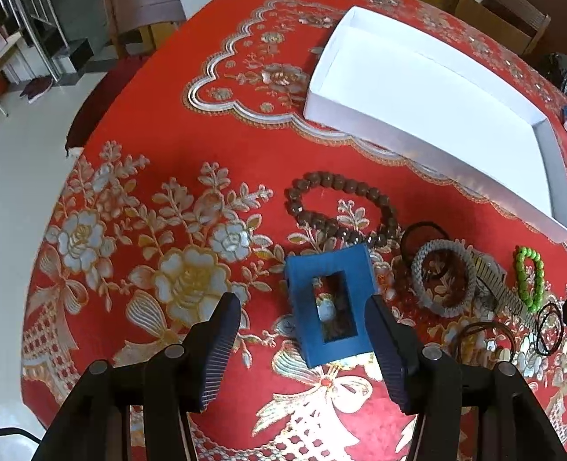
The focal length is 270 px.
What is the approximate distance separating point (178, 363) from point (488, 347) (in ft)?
0.734

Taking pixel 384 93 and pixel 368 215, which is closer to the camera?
pixel 368 215

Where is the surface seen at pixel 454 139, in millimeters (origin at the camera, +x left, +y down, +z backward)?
(-167, -91, -219)

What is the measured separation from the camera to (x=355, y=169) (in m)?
0.200

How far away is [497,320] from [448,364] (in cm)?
16.9

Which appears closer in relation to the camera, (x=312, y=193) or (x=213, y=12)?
(x=312, y=193)

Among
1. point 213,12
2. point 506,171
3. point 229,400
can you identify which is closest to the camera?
point 229,400

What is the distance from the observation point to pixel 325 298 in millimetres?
166

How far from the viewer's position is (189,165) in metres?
0.191

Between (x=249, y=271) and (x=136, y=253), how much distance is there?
0.081 meters

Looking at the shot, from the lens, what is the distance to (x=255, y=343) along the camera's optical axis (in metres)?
0.155

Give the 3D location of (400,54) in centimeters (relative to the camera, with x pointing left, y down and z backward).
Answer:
(-14.1, -22.1, -26.3)

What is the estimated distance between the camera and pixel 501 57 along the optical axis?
33.8 cm

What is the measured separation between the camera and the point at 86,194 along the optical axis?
0.178 m

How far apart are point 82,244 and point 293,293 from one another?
163 millimetres

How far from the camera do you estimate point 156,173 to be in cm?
18.7

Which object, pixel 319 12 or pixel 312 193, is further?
pixel 319 12

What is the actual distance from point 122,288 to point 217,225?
8.0 centimetres

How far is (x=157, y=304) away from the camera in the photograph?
6.20 inches

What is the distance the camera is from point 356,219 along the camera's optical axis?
0.186m

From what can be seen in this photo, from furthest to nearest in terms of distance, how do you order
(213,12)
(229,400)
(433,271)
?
(213,12), (433,271), (229,400)

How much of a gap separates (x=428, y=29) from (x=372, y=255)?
42.2cm

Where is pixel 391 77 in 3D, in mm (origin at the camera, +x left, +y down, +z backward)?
(-113, -165, -240)
